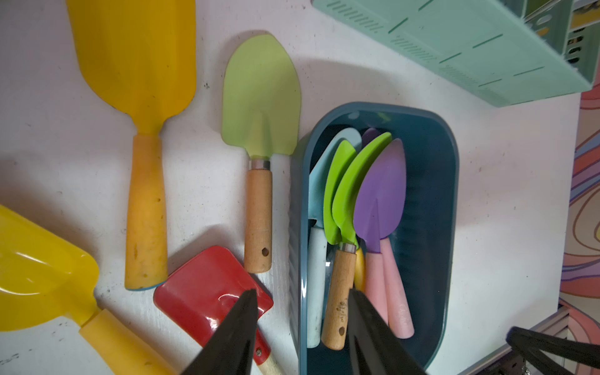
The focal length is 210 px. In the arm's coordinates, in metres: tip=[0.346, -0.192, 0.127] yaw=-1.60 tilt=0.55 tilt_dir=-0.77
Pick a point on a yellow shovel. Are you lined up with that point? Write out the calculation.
Yellow shovel: pixel (134, 38)
Spot straight below the gripper: (262, 243)
Gap right in the picture ≈ -0.083 m
Gap up in the picture ≈ 0.143 m
Picture right, in the arm's axes = (cos(yaw), sin(yaw)) = (cos(-1.60), sin(-1.60)) = (-0.029, -1.000)
Picture up, in the arm's axes = (-sin(yaw), cos(yaw)) = (1.000, -0.029)
Move = gap right · picture right + gap up · picture up = -0.083 · (-0.029, -1.000) + 0.143 · (1.000, -0.029) = (0.145, 0.079) m
Goal = tip + move = (0.346, -0.192) + (0.145, 0.079) = (0.491, -0.113) m
Length of the move = √(0.145² + 0.079²) = 0.165 m
Lined up (within 0.02 m)? 0.165 ≥ 0.02, so no
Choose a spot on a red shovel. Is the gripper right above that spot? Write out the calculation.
Red shovel: pixel (197, 297)
Spot straight below the gripper: (262, 243)
Gap right in the picture ≈ -0.052 m
Gap up in the picture ≈ -0.046 m
Picture right, in the arm's axes = (cos(yaw), sin(yaw)) = (cos(-1.60), sin(-1.60)) = (-0.029, -1.000)
Picture up, in the arm's axes = (-sin(yaw), cos(yaw)) = (1.000, -0.029)
Move = gap right · picture right + gap up · picture up = -0.052 · (-0.029, -1.000) + (-0.046) · (1.000, -0.029) = (-0.044, 0.053) m
Goal = tip + move = (0.346, -0.192) + (-0.044, 0.053) = (0.302, -0.139) m
Length of the move = √((-0.044)² + 0.053²) = 0.069 m
Lined up (within 0.02 m)? 0.069 ≥ 0.02, so no
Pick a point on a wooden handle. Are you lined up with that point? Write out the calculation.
Wooden handle: pixel (344, 263)
Spot straight below the gripper: (262, 243)
Gap right in the picture ≈ 0.082 m
Gap up in the picture ≈ -0.031 m
Picture right, in the arm's axes = (cos(yaw), sin(yaw)) = (cos(-1.60), sin(-1.60)) = (-0.029, -1.000)
Picture up, in the arm's axes = (-sin(yaw), cos(yaw)) = (1.000, -0.029)
Move = gap right · picture right + gap up · picture up = 0.082 · (-0.029, -1.000) + (-0.031) · (1.000, -0.029) = (-0.033, -0.081) m
Goal = tip + move = (0.346, -0.192) + (-0.033, -0.081) = (0.313, -0.273) m
Length of the move = √((-0.033)² + (-0.081)²) = 0.087 m
Lined up (within 0.02 m)? 0.087 ≥ 0.02, so no
